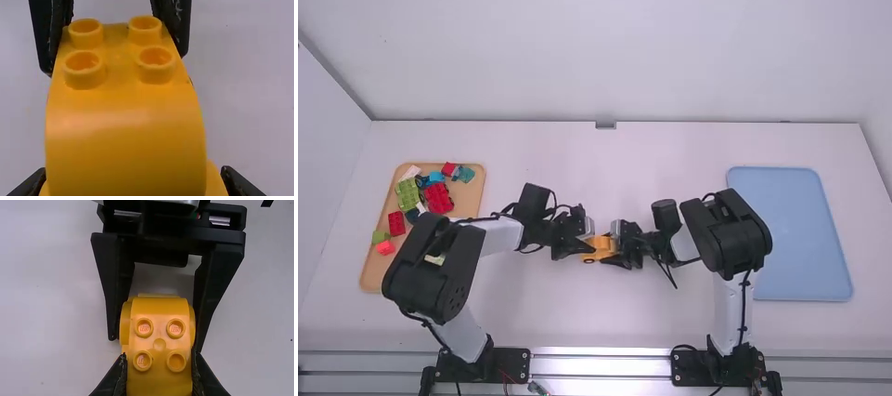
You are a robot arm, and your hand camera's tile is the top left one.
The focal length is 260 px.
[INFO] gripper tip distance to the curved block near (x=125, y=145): 48 millimeters
